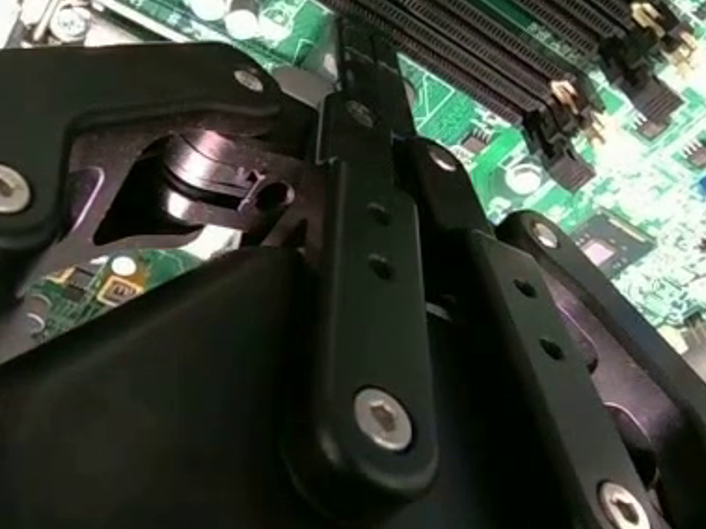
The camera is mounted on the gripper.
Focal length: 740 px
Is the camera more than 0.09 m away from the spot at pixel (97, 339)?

No

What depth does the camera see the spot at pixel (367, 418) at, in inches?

About 2.8 in

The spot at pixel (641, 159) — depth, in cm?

About 17.5 cm

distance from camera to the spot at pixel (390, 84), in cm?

About 14.2 cm

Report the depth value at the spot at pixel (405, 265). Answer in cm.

About 9.5 cm

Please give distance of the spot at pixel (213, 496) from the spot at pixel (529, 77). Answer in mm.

About 114 mm

